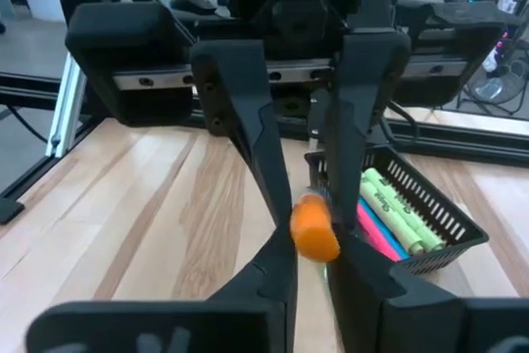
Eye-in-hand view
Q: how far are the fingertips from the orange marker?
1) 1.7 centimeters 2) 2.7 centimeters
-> 2) 2.7 centimeters
